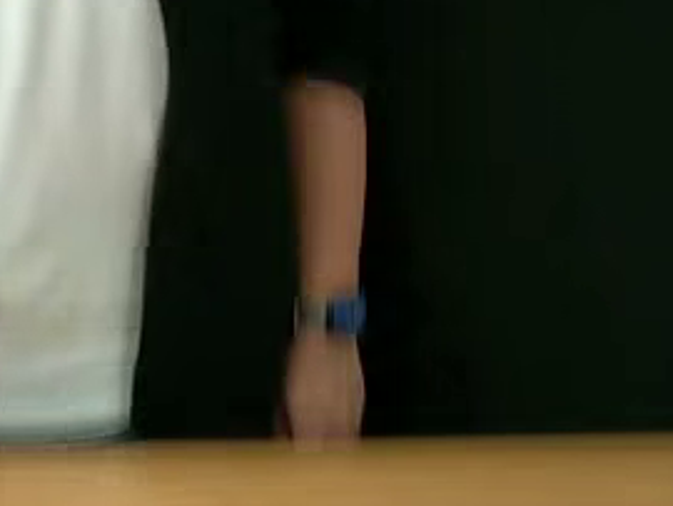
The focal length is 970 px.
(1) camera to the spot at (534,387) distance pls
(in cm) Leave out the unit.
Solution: 88
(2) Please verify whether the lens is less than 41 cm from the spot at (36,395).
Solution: nope
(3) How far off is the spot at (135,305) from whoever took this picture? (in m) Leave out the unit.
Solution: 0.73
